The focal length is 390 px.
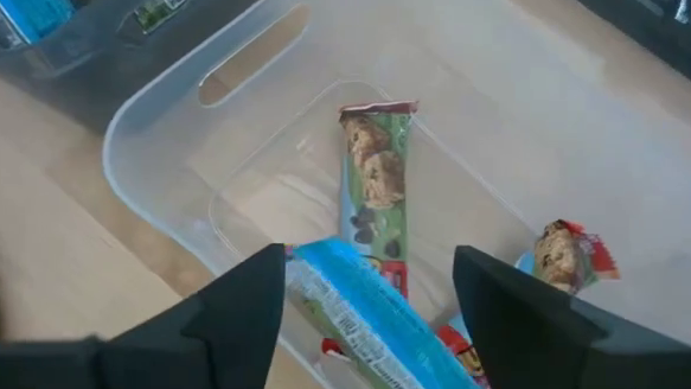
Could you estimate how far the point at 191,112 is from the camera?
0.202m

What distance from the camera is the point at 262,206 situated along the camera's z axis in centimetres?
19.2

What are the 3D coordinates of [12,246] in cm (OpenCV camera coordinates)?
(-15.5, 2.4, 17.3)

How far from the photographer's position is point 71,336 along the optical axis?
16.6 cm

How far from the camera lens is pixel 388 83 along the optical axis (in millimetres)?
220

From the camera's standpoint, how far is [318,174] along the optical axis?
0.656 ft

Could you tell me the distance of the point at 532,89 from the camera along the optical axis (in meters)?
0.228

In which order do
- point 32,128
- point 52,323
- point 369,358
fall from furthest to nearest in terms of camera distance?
point 32,128 → point 52,323 → point 369,358

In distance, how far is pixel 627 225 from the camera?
8.16 inches

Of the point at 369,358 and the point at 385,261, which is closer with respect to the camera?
the point at 369,358

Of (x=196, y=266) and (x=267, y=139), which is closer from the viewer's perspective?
(x=196, y=266)

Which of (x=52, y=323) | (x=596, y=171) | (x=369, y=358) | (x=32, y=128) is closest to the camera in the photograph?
(x=369, y=358)

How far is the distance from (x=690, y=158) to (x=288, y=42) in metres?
0.242

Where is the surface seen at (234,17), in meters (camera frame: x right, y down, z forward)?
(-0.063, -0.099, 0.214)

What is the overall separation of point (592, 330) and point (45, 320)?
0.676 feet

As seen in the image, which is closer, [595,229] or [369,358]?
[369,358]

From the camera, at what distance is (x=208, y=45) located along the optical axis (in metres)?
0.199

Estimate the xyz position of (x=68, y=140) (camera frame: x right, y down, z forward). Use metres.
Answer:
(-0.140, -0.027, 0.190)

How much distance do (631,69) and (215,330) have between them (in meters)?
0.284

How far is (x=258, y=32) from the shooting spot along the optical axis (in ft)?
0.723

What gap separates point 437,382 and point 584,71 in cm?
20.6

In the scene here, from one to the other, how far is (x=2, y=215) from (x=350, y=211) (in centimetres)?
16.5

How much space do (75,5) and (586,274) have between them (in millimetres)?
283
